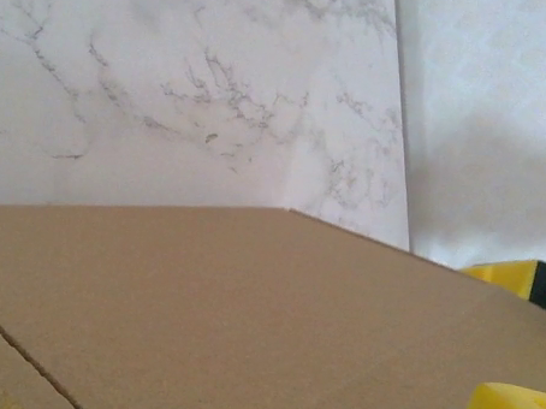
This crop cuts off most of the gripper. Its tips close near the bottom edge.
> Q: how far are the fingertips from the cardboard located at (x=232, y=378) in millimetres?
The gap from the gripper tips to the cardboard located at (x=232, y=378) is around 17mm.
